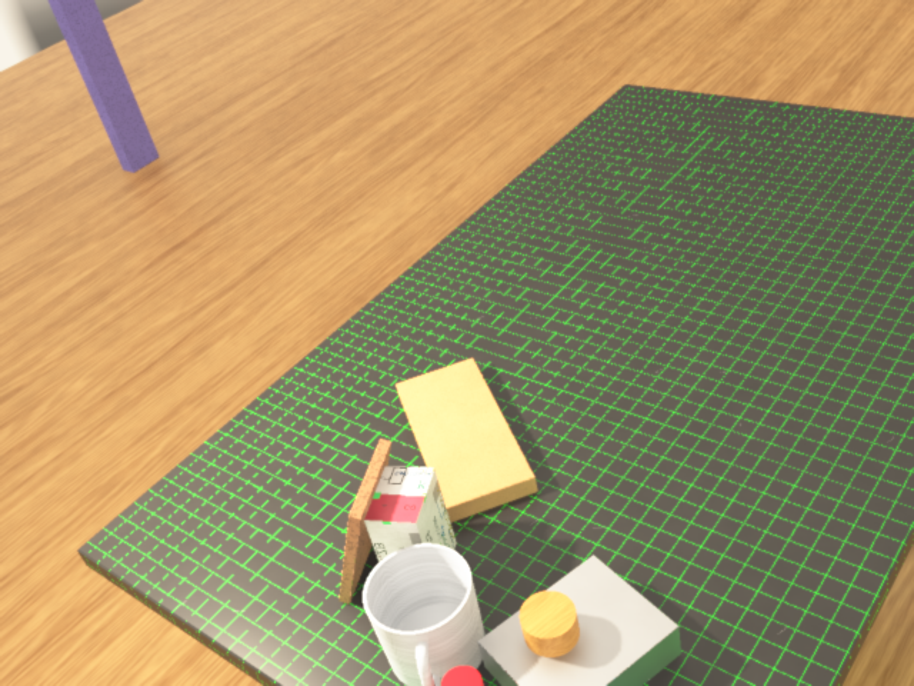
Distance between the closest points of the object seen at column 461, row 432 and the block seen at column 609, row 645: 13.4 cm
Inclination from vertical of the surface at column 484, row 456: 90 deg
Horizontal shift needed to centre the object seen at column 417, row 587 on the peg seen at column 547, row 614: 11.2 cm
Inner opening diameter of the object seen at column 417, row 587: 9.1 cm
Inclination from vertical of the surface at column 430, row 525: 0 deg
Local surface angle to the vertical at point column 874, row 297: 90 deg
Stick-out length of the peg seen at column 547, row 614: 2.7 cm
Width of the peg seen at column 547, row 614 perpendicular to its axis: 4.8 cm
